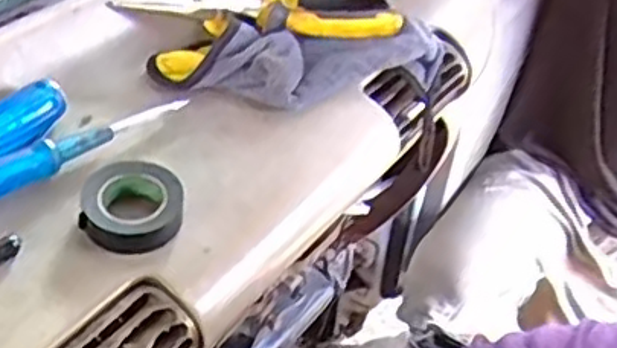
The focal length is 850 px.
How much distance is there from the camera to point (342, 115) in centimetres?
55.1

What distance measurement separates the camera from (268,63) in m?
0.545

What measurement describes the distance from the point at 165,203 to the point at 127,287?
5.1 cm

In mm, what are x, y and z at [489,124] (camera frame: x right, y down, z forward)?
(221, -60, 1073)

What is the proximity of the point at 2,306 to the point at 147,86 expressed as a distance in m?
0.185

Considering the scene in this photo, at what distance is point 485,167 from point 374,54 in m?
0.609

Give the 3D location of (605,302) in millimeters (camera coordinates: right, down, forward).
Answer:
(459, 201, 1360)

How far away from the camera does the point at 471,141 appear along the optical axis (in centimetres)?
107.5

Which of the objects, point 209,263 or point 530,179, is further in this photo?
point 530,179

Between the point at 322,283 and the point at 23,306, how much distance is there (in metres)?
0.515

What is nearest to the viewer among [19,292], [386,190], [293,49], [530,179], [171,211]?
[19,292]

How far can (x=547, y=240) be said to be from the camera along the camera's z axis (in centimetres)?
122.8

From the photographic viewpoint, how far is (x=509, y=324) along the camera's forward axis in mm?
1280

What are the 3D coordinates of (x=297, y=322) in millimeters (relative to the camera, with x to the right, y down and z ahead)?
(-11, 154, 879)

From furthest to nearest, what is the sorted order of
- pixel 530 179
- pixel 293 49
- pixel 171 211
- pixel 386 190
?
1. pixel 530 179
2. pixel 386 190
3. pixel 293 49
4. pixel 171 211

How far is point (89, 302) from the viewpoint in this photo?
0.427m

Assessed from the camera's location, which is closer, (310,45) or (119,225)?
(119,225)

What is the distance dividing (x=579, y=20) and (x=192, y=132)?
51.9 cm

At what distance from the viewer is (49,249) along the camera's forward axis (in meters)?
0.440

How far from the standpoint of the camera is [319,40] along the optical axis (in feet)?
1.898

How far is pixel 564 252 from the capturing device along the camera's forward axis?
49.12 inches

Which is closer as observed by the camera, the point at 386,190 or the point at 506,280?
the point at 386,190

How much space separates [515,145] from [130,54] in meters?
0.750
